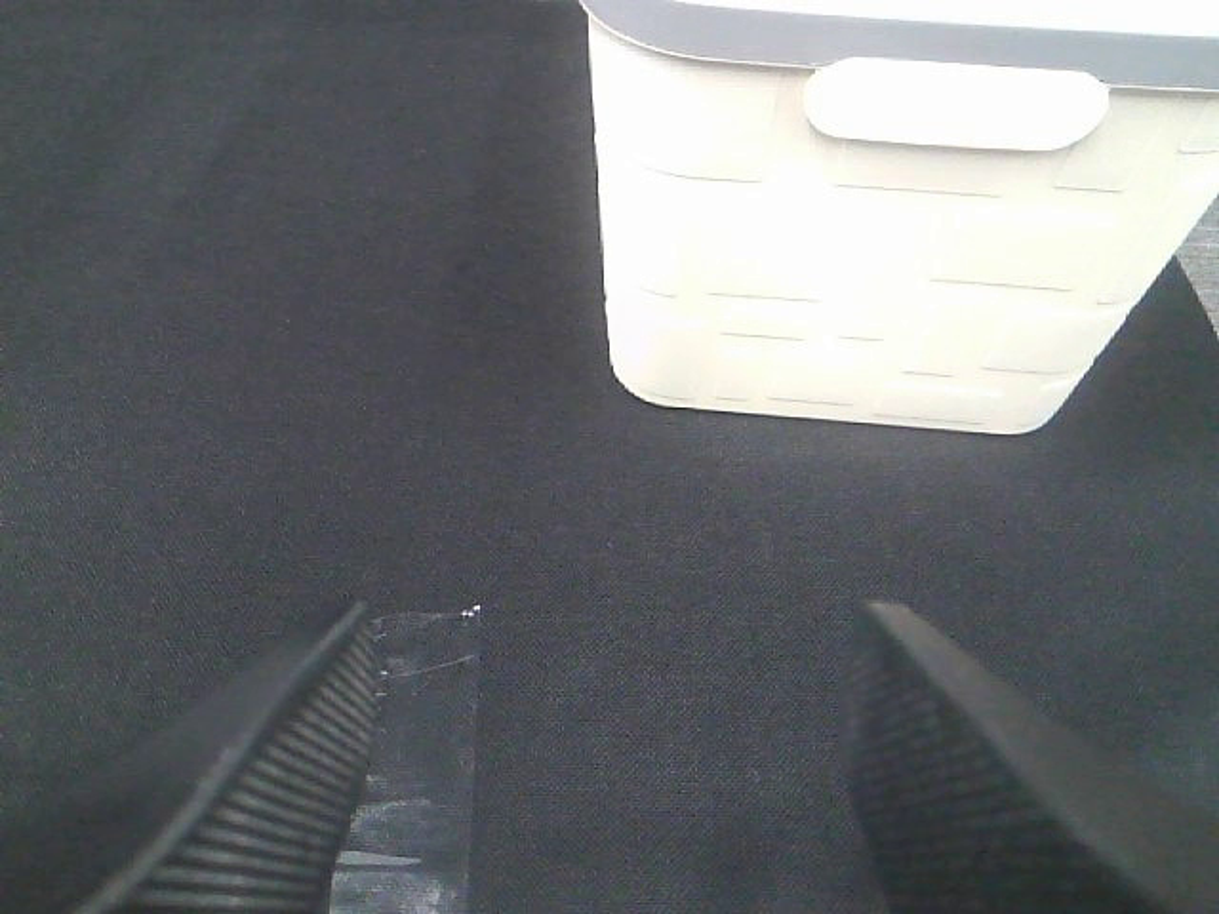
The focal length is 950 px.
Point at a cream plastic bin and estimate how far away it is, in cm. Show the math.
Position in the image: (858, 267)
Edges: (600, 217), (1200, 217)
Span in pixels = 1200 - 600 = 600 px
Physical span ~ 20.1 cm
Distance from the camera = focal length * physical span / span in pixels = 950 * 20.1 / 600 = 31.8 cm
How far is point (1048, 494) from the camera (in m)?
0.432
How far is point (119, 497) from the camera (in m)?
0.414
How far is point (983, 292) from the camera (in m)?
0.357
